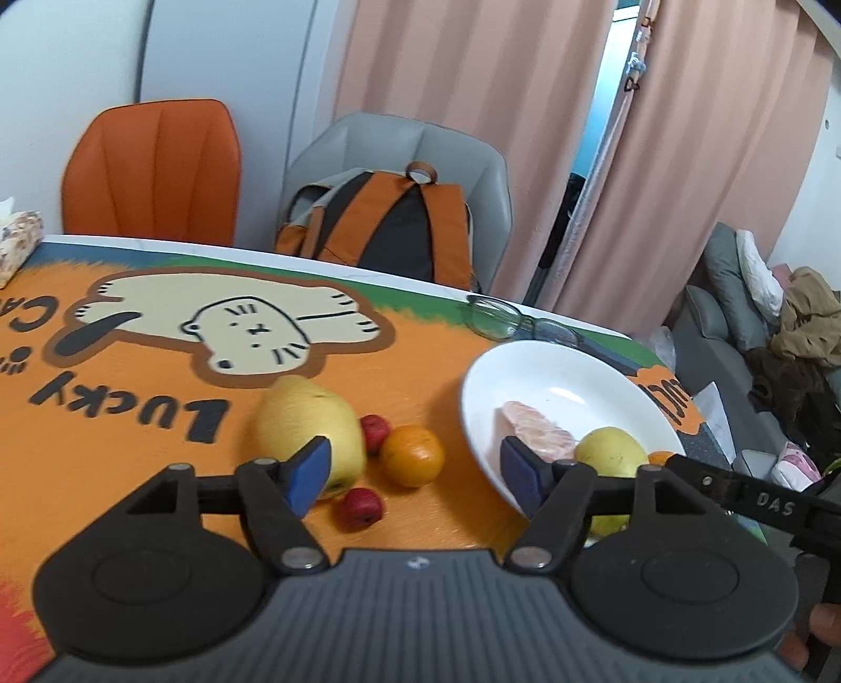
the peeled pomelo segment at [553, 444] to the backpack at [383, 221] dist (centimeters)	53.1
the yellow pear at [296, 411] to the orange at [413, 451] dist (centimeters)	7.4
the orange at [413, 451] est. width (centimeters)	3.8
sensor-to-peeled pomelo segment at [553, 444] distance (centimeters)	23.6
